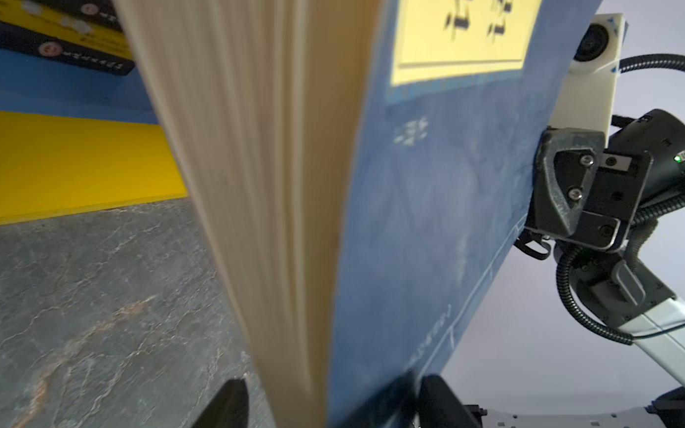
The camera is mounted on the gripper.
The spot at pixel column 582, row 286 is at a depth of 31.9cm.
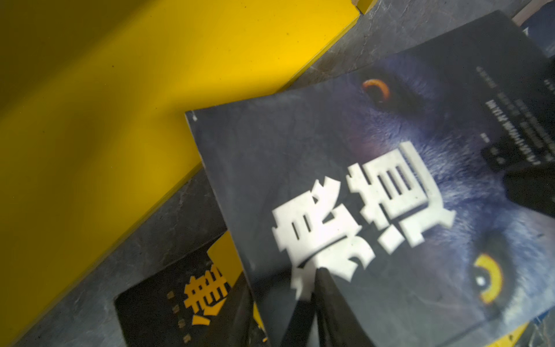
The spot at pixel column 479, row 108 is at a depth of 11.4cm.
